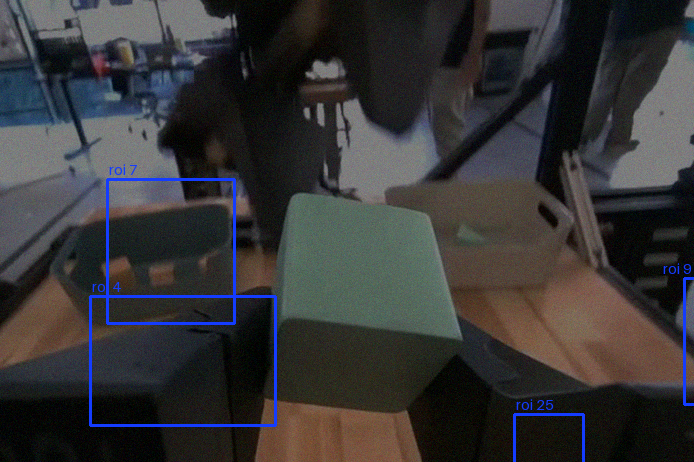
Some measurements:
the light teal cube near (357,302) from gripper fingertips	4 cm
